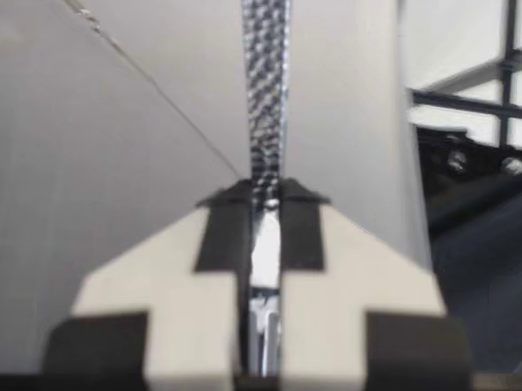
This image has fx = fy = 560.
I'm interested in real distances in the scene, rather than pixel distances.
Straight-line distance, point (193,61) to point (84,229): 24.1 centimetres.
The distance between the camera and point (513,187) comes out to 156.3 centimetres.
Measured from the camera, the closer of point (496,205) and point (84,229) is point (84,229).
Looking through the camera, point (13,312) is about 52.8 centimetres away.
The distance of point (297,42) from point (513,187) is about 109.4 centimetres.
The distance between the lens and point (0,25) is 64.1 centimetres.
